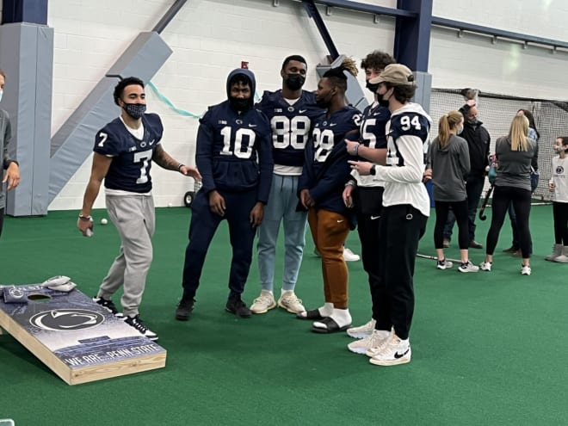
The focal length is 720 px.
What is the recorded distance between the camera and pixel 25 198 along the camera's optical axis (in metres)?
8.38

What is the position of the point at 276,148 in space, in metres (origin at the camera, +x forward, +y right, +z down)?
(4.84, -0.05, -0.44)

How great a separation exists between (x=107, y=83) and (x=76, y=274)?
4.09 metres

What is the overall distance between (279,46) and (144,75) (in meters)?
2.55

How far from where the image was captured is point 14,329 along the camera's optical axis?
152 inches

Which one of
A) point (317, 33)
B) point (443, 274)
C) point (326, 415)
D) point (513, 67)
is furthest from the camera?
point (513, 67)

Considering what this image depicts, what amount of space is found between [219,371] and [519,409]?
1.49m

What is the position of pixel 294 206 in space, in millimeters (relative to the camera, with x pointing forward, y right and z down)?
(4914, 74, -41)

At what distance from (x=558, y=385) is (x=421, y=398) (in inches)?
32.7

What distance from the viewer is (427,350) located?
4258mm

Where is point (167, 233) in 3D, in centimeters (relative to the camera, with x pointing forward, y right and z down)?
(796, -129, 23)

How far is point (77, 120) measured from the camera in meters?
8.95

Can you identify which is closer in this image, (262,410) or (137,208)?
(262,410)

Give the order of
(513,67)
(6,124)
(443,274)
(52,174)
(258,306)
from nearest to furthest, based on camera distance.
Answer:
(6,124) → (258,306) → (443,274) → (52,174) → (513,67)

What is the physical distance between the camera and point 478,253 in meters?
7.89

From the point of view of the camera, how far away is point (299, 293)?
5.54 metres

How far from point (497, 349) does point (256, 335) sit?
1470 millimetres

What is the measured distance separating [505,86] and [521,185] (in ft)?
26.9

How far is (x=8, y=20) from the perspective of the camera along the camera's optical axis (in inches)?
330

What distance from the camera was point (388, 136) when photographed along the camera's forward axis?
383 cm

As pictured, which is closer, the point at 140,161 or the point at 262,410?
the point at 262,410

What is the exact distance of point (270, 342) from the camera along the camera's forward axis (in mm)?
4273

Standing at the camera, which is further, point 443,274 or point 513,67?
point 513,67
